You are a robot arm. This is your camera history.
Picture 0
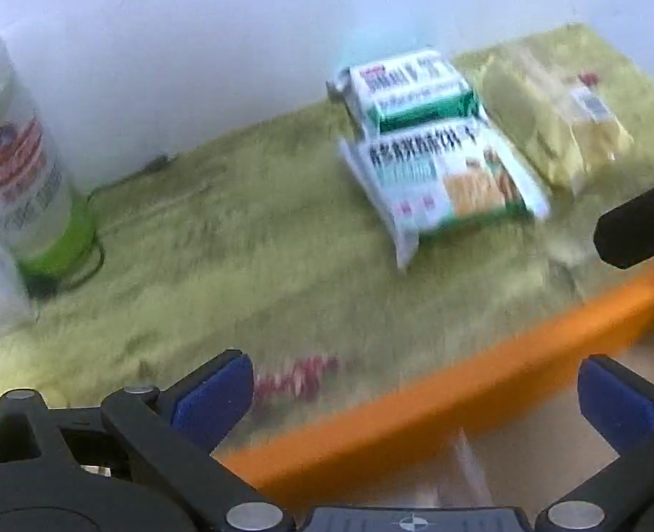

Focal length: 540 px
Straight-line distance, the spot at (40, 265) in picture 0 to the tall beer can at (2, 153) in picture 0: 9cm.
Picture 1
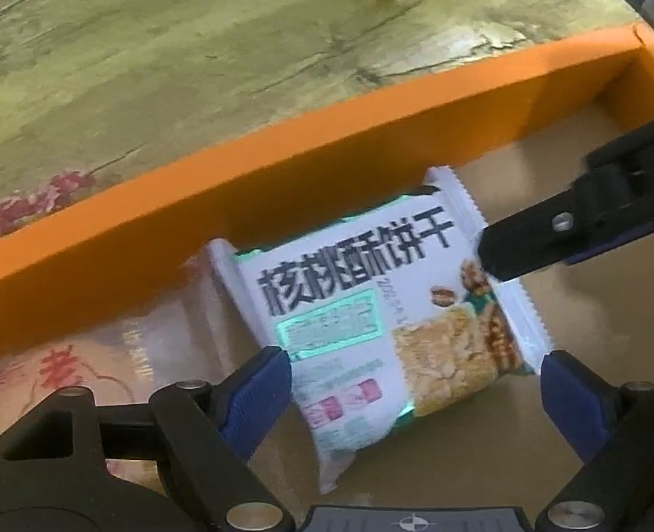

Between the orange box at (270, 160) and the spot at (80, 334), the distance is 9cm.
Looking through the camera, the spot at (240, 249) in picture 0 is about 33cm away.
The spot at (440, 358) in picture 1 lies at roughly 18cm from the camera.
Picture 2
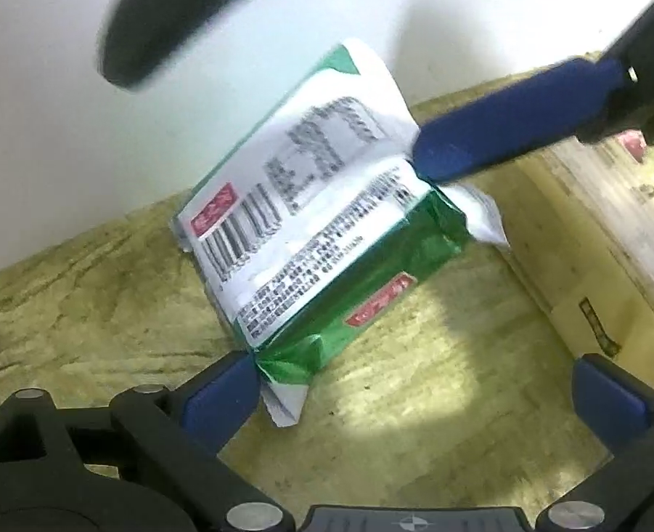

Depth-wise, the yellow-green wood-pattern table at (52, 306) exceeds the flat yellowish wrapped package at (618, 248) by 3cm.
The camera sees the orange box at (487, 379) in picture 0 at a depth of 22cm.
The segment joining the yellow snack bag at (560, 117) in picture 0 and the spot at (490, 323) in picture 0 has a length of 14cm.
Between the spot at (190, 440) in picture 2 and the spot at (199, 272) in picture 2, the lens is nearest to the spot at (190, 440) in picture 2.
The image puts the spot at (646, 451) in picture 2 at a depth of 7cm.
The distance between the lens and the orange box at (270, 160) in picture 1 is 18cm.
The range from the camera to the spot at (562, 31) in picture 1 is 29cm.
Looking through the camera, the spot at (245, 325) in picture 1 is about 19cm away.
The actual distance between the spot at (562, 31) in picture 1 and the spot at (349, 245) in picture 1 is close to 22cm.
